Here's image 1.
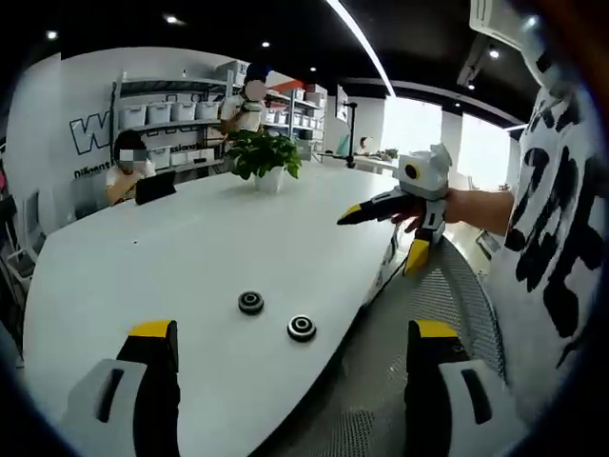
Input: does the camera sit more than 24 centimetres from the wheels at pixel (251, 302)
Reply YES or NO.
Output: YES
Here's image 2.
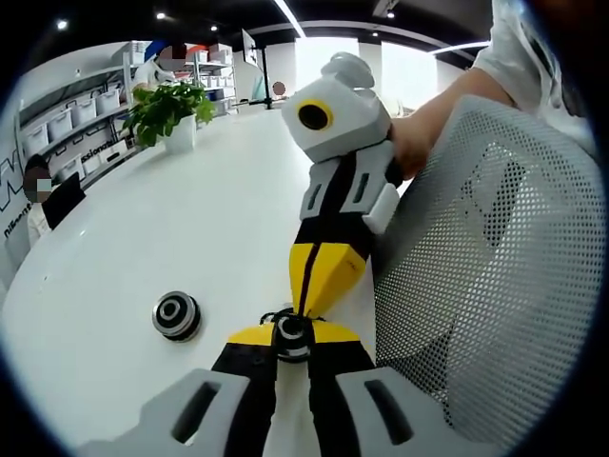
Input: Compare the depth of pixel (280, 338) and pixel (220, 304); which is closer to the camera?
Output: Pixel (280, 338)
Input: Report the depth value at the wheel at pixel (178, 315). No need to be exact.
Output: ~12 centimetres
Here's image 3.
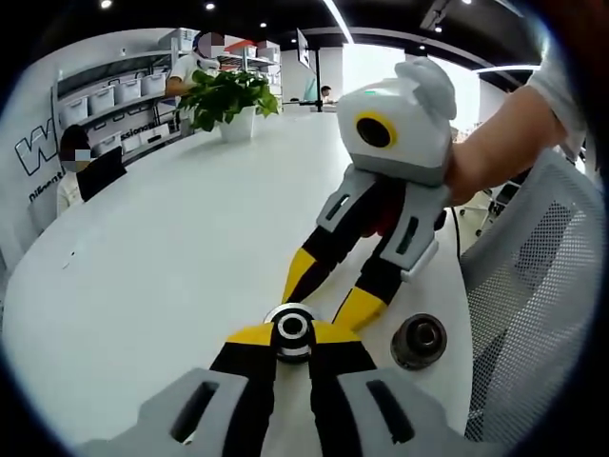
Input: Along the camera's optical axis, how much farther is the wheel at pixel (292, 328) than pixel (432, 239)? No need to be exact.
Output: ~2 centimetres
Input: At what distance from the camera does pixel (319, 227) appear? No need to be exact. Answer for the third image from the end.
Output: ~64 centimetres
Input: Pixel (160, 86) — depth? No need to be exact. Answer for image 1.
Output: ~151 centimetres
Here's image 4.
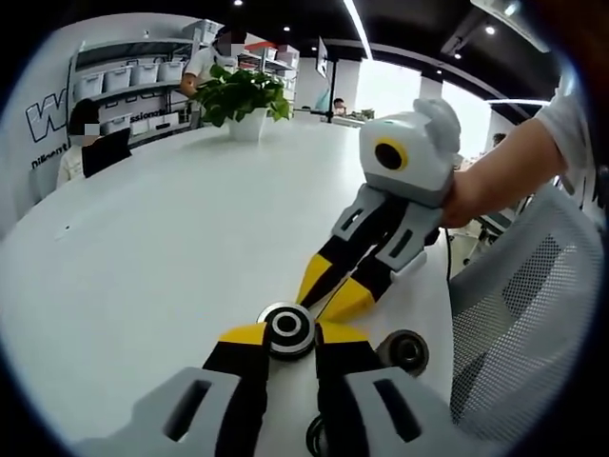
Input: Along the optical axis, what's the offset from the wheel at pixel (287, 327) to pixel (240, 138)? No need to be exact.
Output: ~55 centimetres
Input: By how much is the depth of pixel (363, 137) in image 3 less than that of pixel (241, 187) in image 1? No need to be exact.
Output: 90 centimetres
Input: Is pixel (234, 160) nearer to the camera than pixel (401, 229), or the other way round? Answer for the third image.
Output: Pixel (401, 229)
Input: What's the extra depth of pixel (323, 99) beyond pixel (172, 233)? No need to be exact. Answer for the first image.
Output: ~360 centimetres
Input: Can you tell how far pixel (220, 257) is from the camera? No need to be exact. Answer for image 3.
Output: ~20 centimetres
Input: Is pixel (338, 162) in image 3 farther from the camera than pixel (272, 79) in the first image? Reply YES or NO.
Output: NO
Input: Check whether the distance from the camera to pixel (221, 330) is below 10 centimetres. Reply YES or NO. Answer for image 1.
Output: NO
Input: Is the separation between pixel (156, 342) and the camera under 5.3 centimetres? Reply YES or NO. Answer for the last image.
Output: NO
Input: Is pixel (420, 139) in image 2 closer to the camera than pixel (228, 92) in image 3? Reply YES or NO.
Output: YES
